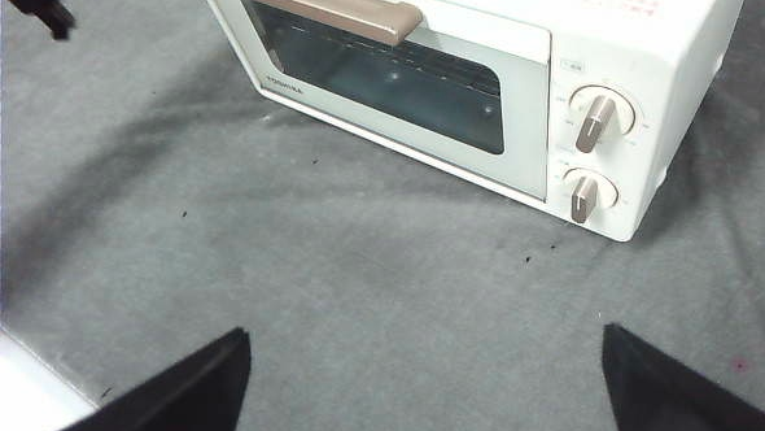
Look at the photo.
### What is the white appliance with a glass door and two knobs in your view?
A toaster oven

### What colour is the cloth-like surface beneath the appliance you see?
It is grey.

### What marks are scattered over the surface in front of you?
Small dark specks

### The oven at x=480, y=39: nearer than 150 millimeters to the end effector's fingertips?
No.

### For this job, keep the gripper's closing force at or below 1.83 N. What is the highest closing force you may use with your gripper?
1.83 N

